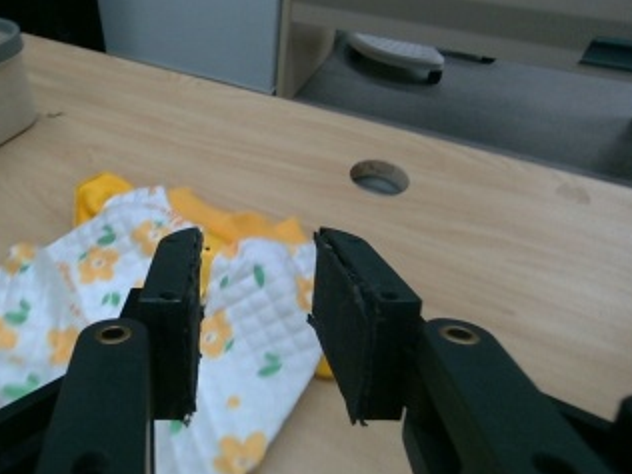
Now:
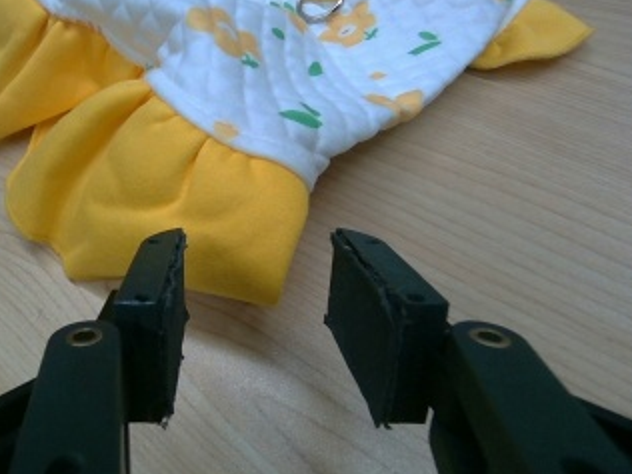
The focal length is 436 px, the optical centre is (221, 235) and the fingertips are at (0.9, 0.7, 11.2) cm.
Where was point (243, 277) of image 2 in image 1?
out of view
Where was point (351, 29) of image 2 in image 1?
[213, 335]
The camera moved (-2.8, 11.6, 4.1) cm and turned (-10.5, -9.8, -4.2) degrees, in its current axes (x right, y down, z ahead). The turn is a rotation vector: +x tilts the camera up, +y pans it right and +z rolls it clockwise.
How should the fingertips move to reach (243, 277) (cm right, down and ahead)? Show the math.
Same point in image 1: out of view, so can't triangulate
Depth by eye ≈ 13.3 cm
Right of the camera = (x - centre x) · depth / focal length = (243 - 221) · 13.3 / 436 = 0.7 cm
Down from the camera = (y - centre y) · depth / focal length = (277 - 235) · 13.3 / 436 = 1.3 cm
Offset = (right, down, depth) - fingertips = (0.7, 1.3, 13.3) - (0.9, 0.7, 11.2) = (-0.2, 0.6, 2.1) cm
Is that point where the fingertips would close? no
